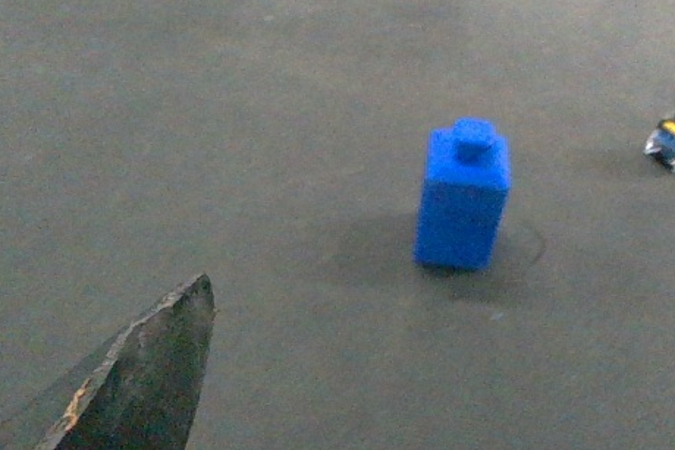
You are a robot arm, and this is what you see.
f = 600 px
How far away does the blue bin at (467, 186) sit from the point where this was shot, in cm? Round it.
It's roughly 32 cm from the lens.
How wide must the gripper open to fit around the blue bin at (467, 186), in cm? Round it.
Looks like 5 cm.
